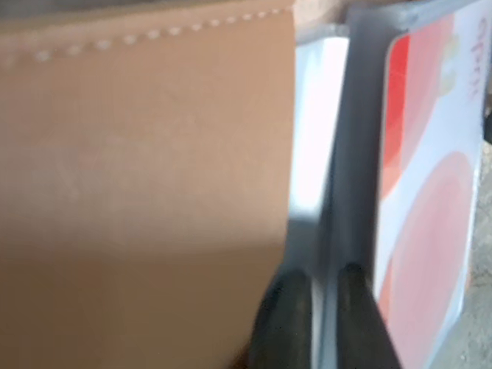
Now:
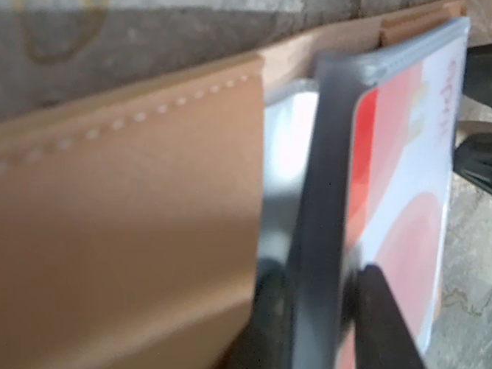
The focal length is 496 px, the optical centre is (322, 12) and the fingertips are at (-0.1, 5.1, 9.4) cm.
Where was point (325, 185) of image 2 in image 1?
[357, 132]
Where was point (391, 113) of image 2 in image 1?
[423, 62]
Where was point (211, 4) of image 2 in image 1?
out of view
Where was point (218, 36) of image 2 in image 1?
out of view
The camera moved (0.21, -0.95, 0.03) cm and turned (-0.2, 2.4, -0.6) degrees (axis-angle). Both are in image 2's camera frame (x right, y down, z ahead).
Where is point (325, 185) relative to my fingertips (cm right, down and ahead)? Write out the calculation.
Same point in image 1: (357, 132)
Lens distortion: small
With the camera's turn undone = (357, 132) rotated by (0.2, -2.4, 0.6) degrees = (335, 130)
Parallax in y = 130 - 185 = -55 px
Pixels from centre = 130 - 12 = 118 px
Depth = (focal length · move down - pixels from centre · move ahead) / parallax = (496 · (-0.95) - 118 · 0.03) / (-55) = (-471.2 - 3.54) / (-55) = -474.74 / (-55) = 8.6 cm
Right of the camera ≈ 0.1 cm
Down from the camera ≈ 2.8 cm
Offset = (right, down, depth) - fingertips = (0.1, 2.8, 8.6) - (-0.1, 5.1, 9.4) = (0.2, -2.3, -0.8) cm
Is that point where the fingertips would close? no
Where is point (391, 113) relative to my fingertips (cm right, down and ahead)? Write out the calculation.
Same point in image 1: (423, 62)
Lens distortion: small
With the camera's turn undone = (423, 62) rotated by (0.2, -2.4, 0.6) degrees = (401, 61)
Parallax in y = 61 - 113 = -52 px
Pixels from centre = 61 - 12 = 49 px
Depth = (focal length · move down - pixels from centre · move ahead) / parallax = (496 · (-0.95) - 49 · 0.03) / (-52) = (-471.2 - 1.47) / (-52) = -472.67 / (-52) = 9.1 cm
Right of the camera ≈ 1.3 cm
Down from the camera ≈ 1.7 cm
Offset = (right, down, depth) - fingertips = (1.3, 1.7, 9.1) - (-0.1, 5.1, 9.4) = (1.4, -3.4, -0.3) cm
Is that point where the fingertips would close? no
